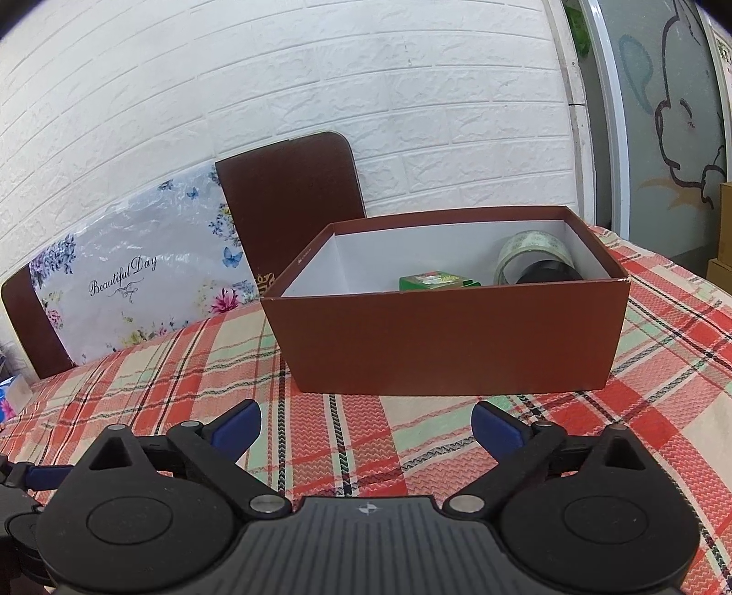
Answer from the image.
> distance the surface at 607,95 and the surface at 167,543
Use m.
0.859
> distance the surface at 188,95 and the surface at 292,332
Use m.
0.442
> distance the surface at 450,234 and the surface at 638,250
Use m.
0.317
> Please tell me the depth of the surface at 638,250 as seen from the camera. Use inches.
15.2
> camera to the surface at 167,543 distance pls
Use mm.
39
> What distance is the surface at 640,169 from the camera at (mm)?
560
